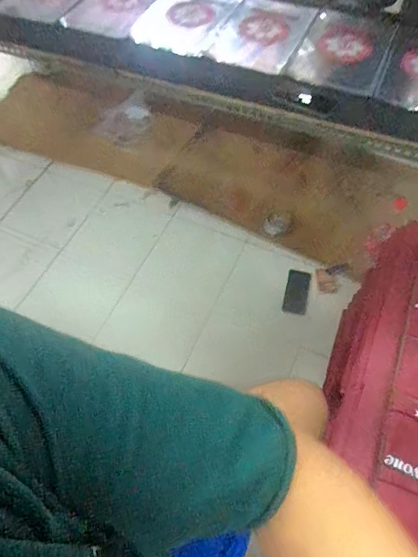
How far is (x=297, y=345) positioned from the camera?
1.227 meters

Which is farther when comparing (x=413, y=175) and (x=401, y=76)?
(x=413, y=175)

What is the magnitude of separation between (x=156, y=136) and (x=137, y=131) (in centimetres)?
29.9

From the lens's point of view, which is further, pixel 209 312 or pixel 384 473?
pixel 209 312

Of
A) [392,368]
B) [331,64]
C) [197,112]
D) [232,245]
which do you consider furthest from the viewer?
[232,245]

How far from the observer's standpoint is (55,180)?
5.087ft

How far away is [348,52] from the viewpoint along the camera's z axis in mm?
1174

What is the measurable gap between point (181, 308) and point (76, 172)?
710 mm

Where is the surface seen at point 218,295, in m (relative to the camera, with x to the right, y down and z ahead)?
(0.034, 0.064, 1.434)

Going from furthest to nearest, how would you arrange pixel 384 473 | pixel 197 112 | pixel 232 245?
pixel 232 245, pixel 197 112, pixel 384 473

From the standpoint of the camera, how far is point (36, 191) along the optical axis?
5.007ft

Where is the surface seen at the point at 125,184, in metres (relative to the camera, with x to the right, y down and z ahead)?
(-0.339, -0.383, 1.577)

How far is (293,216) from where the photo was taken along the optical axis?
4.840 feet

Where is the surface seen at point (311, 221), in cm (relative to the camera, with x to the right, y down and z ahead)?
(38.3, -21.1, 144.3)

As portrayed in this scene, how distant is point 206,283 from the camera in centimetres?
145.3

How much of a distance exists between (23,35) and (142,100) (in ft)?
1.574

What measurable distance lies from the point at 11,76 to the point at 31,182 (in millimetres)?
902

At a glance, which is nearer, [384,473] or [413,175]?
[384,473]

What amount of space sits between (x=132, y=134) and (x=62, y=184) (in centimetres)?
49.4

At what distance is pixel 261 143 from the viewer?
1.364 m

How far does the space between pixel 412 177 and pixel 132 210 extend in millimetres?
1072

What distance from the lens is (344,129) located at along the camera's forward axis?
1.153 m

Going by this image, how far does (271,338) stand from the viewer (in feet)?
4.200
